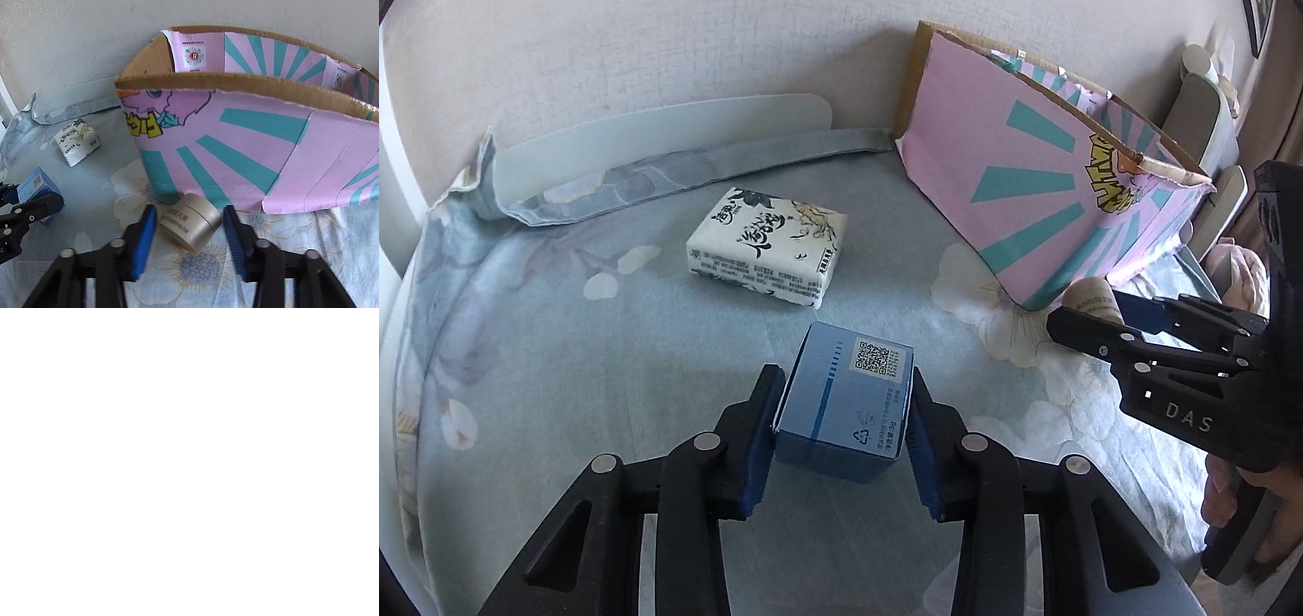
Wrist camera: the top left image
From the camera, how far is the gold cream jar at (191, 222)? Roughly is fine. Estimated at 4 inches.
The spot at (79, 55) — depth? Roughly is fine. Roughly 8 inches.
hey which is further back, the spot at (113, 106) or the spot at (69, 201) That's the spot at (113, 106).
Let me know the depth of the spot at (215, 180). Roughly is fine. The depth is 4 inches.
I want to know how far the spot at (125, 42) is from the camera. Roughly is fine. It's roughly 8 inches from the lens.
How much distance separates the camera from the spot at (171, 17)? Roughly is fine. 8 inches, roughly.
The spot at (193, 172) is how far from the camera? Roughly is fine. Depth: 4 inches.
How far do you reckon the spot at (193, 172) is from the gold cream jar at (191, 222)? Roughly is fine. 1 inch or so.
